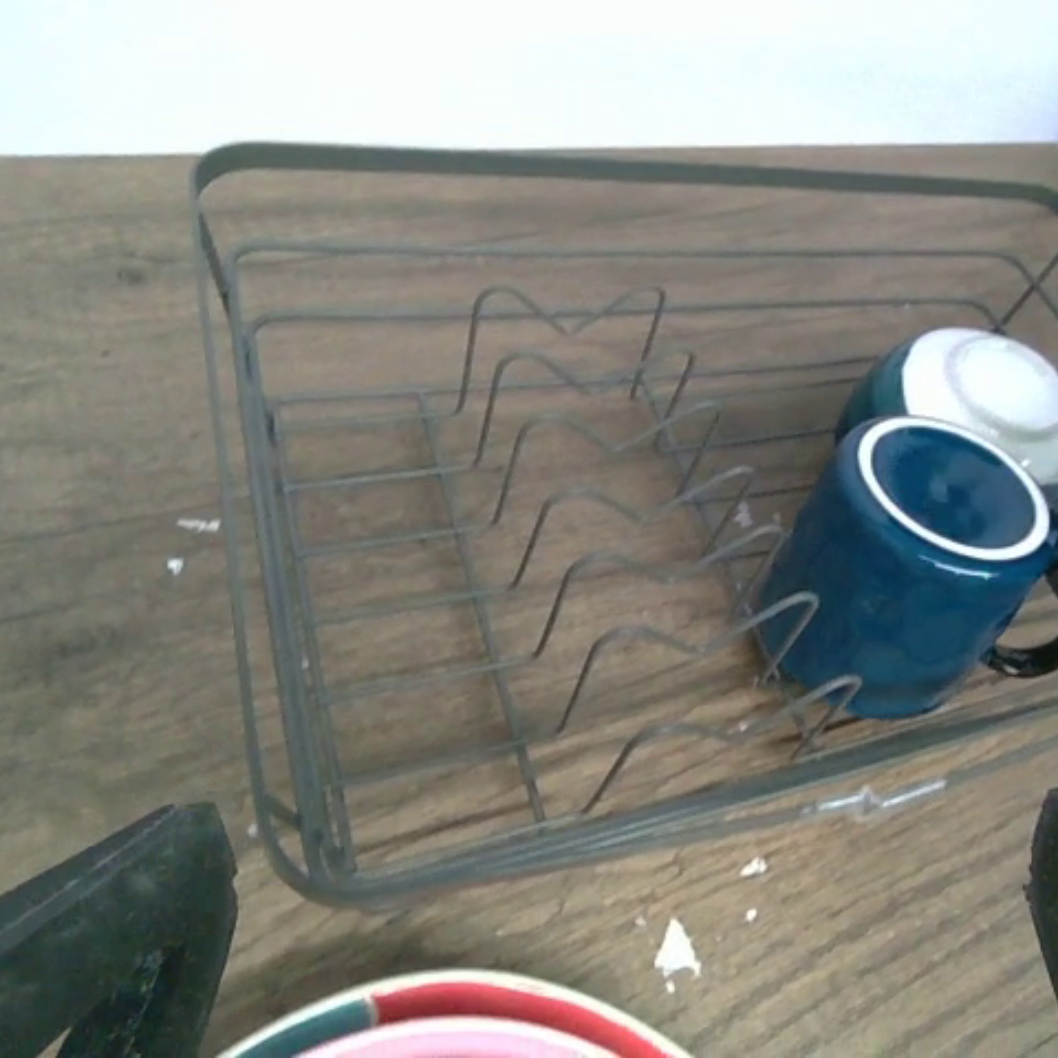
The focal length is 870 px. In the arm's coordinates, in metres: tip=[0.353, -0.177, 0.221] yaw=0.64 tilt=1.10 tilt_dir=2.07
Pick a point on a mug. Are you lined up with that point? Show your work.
Mug: pixel (922, 538)
Spot straight below the gripper: (464, 1039)
Offset right in the picture ≈ 0.123 m
Offset up in the picture ≈ 0.134 m
Picture right, in the arm's axes = (cos(yaw), sin(yaw)) = (cos(0.64), sin(0.64)) = (0.802, 0.597)
Picture up, in the arm's axes = (-sin(yaw), cos(yaw)) = (-0.597, 0.802)
Move = offset right × picture right + offset up × picture up = 0.123 × (0.802, 0.597) + 0.134 × (-0.597, 0.802) = (0.019, 0.181) m
Goal = tip + move = (0.353, -0.177) + (0.019, 0.181) = (0.372, 0.004) m
Length of the move = √(0.019² + 0.181²) = 0.182 m
Lined up (within 0.02 m)? 0.182 ≥ 0.02, so no
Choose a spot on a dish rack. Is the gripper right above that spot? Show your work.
Dish rack: pixel (532, 391)
Spot straight below the gripper: (464, 1039)
Offset right in the picture ≈ 0.008 m
Offset up in the picture ≈ 0.278 m
Picture right, in the arm's axes = (cos(yaw), sin(yaw)) = (cos(0.64), sin(0.64)) = (0.802, 0.597)
Picture up, in the arm's axes = (-sin(yaw), cos(yaw)) = (-0.597, 0.802)
Move = offset right × picture right + offset up × picture up = 0.008 × (0.802, 0.597) + 0.278 × (-0.597, 0.802) = (-0.160, 0.228) m
Goal = tip + move = (0.353, -0.177) + (-0.160, 0.228) = (0.193, 0.051) m
Length of the move = √((-0.160)² + 0.228²) = 0.279 m
Lined up (within 0.02 m)? 0.279 ≥ 0.02, so no
